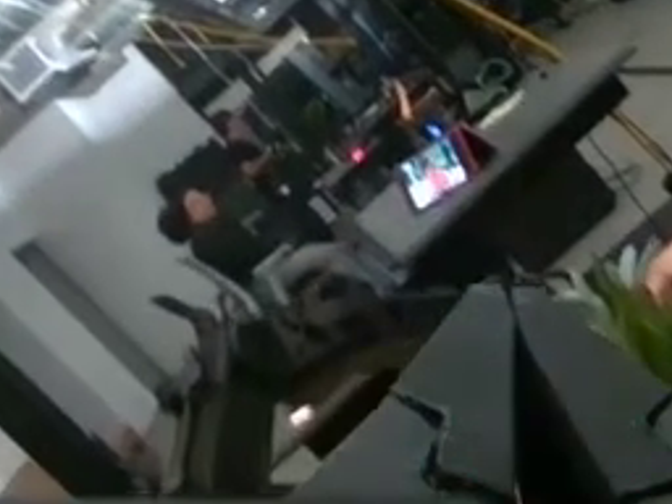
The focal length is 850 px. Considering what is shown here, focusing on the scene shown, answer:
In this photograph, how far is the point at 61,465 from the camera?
0.778 meters

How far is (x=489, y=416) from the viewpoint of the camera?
2.81 inches

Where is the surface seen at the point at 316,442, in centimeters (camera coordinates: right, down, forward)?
(-2.2, 26.2, 122.4)

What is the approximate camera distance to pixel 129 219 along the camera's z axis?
545.7cm

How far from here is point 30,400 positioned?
0.772 meters

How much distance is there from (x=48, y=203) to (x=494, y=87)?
4.290 meters

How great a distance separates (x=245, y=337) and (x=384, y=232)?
0.940 meters

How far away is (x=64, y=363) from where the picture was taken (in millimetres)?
5472

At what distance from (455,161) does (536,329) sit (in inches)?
48.51

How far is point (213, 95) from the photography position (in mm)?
5322

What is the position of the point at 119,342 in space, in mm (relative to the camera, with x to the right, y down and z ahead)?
(-1321, 548, 5572)

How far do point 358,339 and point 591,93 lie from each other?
2.799 feet

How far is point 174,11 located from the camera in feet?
16.972

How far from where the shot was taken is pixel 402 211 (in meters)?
1.418

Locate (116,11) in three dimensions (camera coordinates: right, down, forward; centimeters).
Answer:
(-130.6, -145.7, 522.3)

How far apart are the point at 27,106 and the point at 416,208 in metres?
4.503

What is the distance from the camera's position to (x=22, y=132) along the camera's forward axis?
211.33 inches
